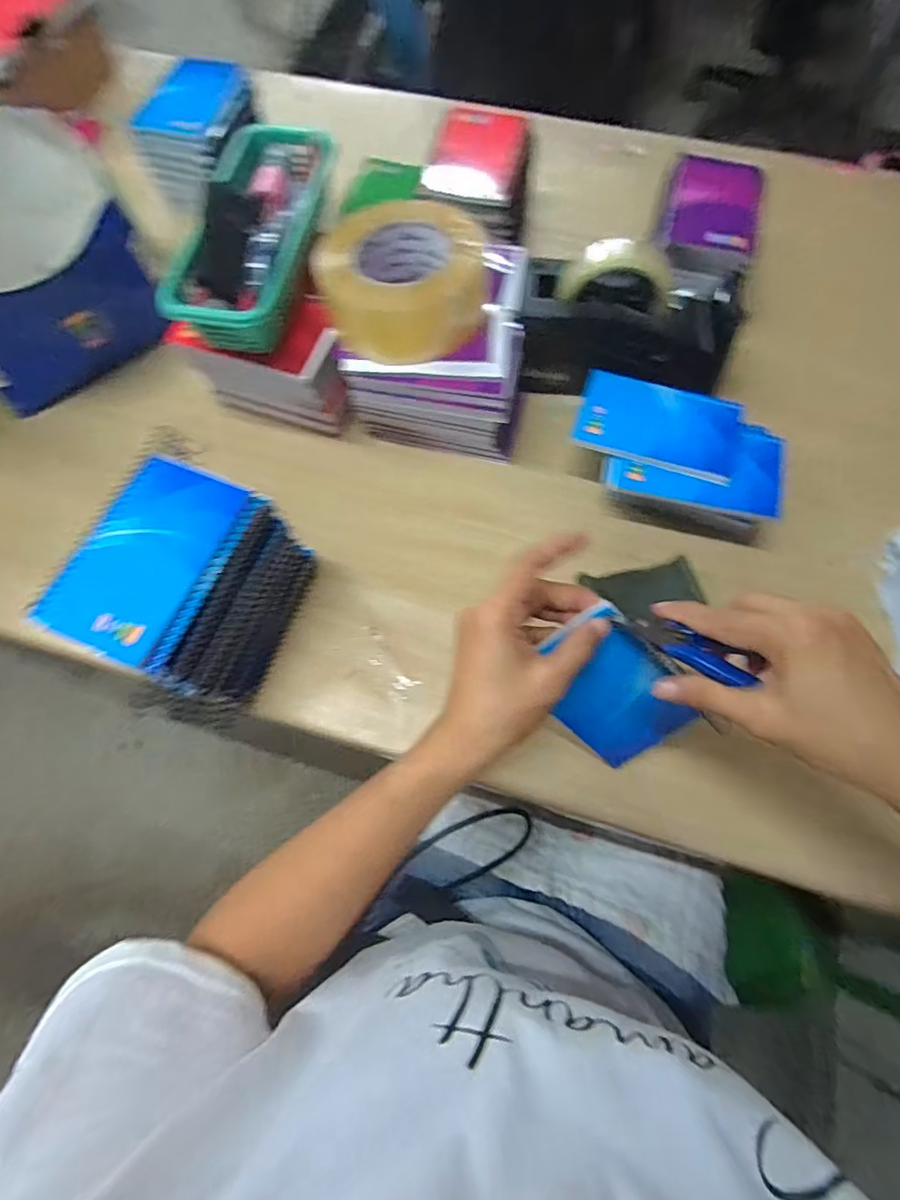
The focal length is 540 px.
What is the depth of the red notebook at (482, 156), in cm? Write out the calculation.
Edges: (426, 162), (526, 161)
Real span: about 10.0 cm
Span in the image = sqrt((526 - 426)^2 + (162 - 161)^2) = 100 px
Depth = focal length * real span / span in the image = 540 * 10.0 / 100 = 54.0 cm
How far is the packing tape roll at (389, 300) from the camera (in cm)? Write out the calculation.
Edges: (312, 279), (488, 279)
Real span: about 14.0 cm
Span in the image = 488 - 312 = 176 px
Depth = focal length * real span / span in the image = 540 * 14.0 / 176 = 43.0 cm
